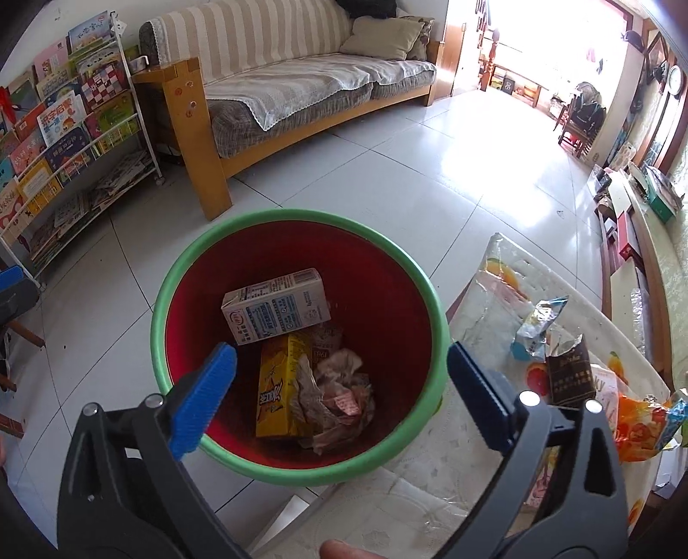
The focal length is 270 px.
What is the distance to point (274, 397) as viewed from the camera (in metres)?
0.245

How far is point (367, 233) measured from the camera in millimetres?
257

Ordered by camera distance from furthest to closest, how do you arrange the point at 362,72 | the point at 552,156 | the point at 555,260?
the point at 552,156, the point at 362,72, the point at 555,260

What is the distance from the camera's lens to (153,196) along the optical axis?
0.993 metres

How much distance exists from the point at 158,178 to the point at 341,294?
4.126 ft

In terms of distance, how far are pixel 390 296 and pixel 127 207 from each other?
1.345m

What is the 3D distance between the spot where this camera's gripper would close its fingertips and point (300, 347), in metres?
0.173

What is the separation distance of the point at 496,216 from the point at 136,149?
74.35 inches

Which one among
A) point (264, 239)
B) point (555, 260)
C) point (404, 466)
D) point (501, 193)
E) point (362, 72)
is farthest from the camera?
point (501, 193)

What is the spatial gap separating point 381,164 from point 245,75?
80.5cm

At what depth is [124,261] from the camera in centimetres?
77.4

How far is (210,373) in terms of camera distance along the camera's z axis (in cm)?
8.4

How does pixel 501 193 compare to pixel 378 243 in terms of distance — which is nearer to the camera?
pixel 378 243

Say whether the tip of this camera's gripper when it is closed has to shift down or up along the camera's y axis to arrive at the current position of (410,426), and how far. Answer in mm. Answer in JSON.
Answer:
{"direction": "down", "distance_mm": 63}

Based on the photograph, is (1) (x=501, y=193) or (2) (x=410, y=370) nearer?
(2) (x=410, y=370)

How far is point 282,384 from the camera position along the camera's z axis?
0.816 feet

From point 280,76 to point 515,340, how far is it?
120.5cm

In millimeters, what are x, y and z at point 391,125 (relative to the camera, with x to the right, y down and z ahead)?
(306, -890, 1448)

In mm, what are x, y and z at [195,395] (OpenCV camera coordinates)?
(-49, 42, 71)

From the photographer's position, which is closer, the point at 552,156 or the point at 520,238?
the point at 520,238

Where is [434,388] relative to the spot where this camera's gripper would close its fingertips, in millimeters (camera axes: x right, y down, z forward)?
(61, 44, 28)

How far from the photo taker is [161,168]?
1131mm

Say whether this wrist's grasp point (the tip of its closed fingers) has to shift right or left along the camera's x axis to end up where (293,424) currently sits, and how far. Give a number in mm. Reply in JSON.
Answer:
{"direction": "left", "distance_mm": 48}

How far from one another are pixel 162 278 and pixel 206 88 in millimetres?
866

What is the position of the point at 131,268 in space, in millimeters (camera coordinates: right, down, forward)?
(-784, -2, 757)

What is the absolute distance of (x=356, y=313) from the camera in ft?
0.998

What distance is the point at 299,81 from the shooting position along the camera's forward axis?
830 mm
